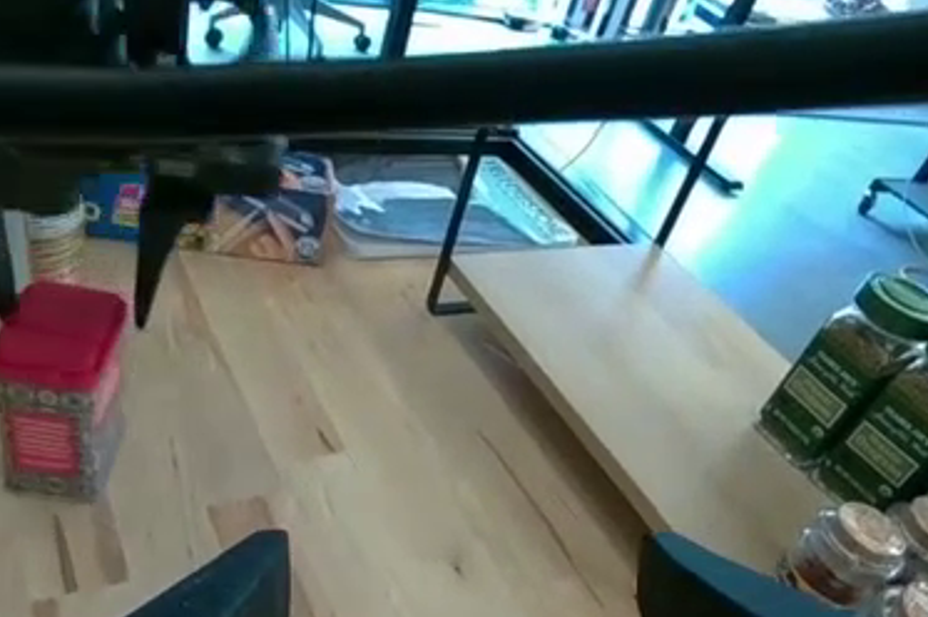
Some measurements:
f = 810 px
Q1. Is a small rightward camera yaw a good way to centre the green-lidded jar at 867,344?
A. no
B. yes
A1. B

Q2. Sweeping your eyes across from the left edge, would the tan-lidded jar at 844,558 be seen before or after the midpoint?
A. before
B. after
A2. B

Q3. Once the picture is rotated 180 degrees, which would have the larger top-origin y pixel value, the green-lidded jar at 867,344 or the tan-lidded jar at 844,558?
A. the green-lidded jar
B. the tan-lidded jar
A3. A

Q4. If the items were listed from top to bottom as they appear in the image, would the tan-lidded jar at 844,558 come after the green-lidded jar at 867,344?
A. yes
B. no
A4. A

